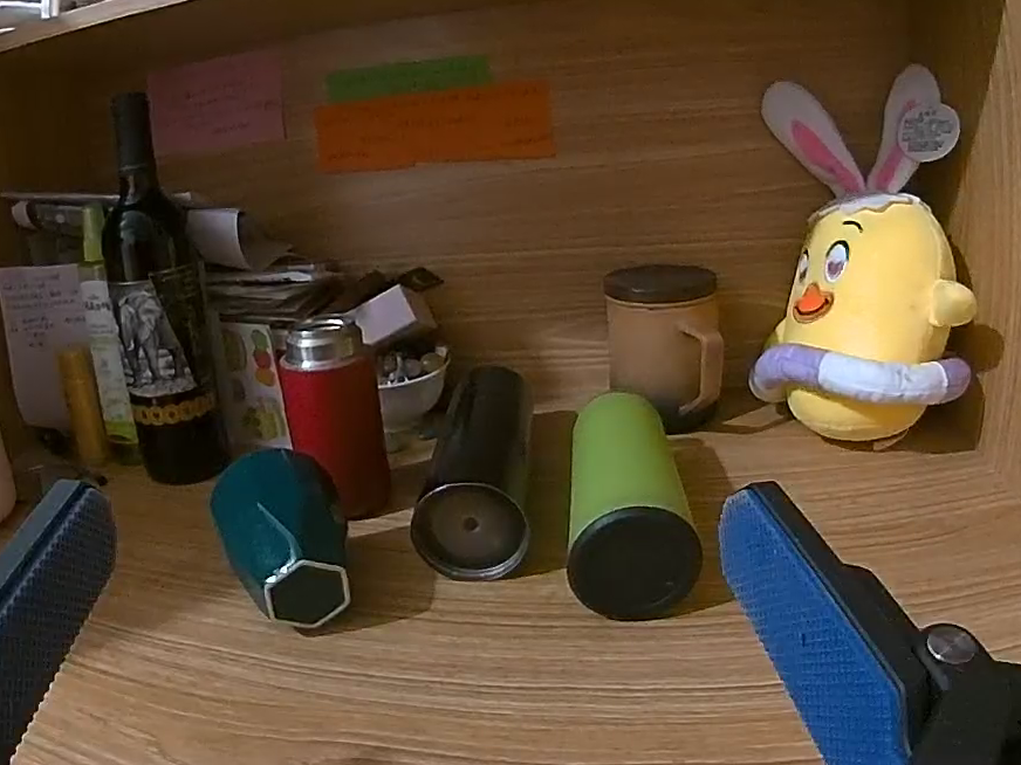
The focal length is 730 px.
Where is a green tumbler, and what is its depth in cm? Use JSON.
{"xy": [632, 532], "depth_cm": 31.0}
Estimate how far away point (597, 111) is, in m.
0.569
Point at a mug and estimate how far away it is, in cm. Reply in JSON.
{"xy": [664, 316], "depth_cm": 49.8}
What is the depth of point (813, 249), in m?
0.464
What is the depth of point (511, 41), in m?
0.574
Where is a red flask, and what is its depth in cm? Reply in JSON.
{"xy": [326, 369], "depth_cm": 43.4}
